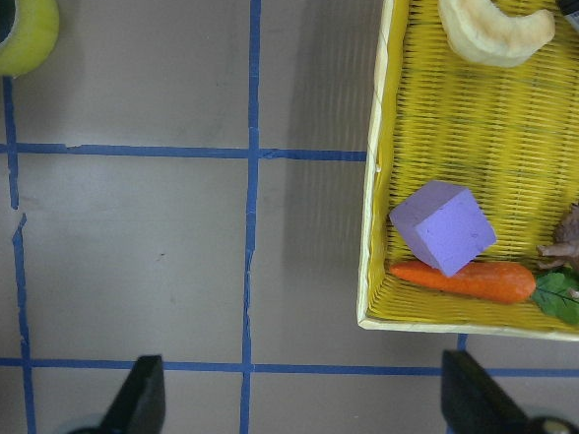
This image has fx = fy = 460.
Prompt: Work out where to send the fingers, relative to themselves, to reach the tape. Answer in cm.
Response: Left by 22.9 centimeters, up by 17.3 centimeters and forward by 27.0 centimeters

